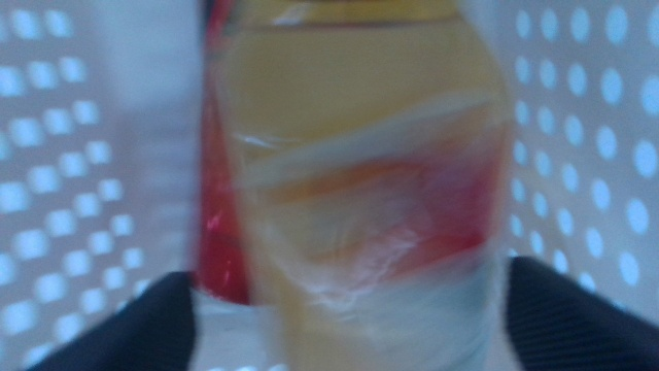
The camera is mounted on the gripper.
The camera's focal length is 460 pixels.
After turning the image a quarter turn counterclockwise, would the red can at pixel (222, 227) sit above or below the blurred juice bottle at pixel (359, 176)? -> Below
If I push the red can at pixel (222, 227) from its right side, will it move away from the centre or toward the centre of the photo? -> Away from the centre
